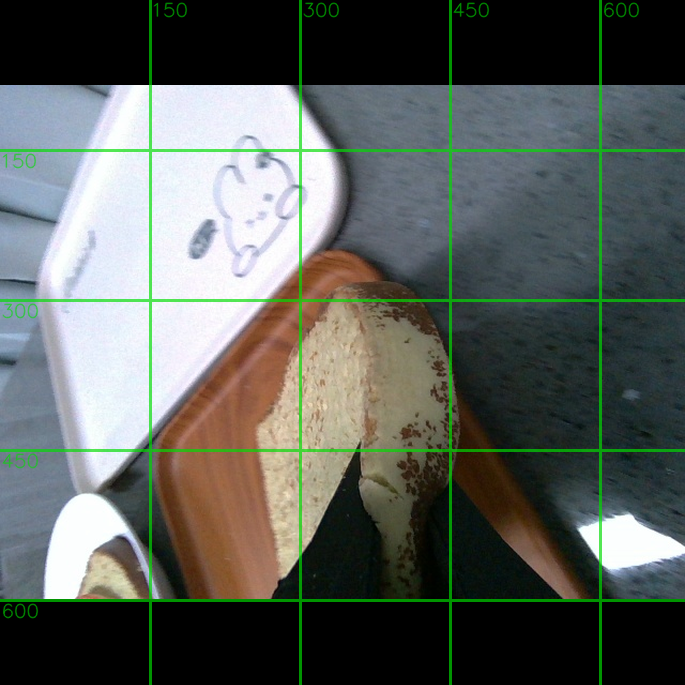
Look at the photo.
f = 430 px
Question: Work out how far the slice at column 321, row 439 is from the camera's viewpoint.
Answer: 13.5 cm.

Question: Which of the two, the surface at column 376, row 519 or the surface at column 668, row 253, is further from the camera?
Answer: The surface at column 668, row 253.

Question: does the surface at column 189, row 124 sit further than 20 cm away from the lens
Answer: Yep.

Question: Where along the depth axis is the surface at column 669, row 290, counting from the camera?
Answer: 12.3 cm.

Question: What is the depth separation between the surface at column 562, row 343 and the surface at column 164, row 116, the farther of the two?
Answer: 16.8 cm.

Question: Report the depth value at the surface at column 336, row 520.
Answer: 6.9 cm.

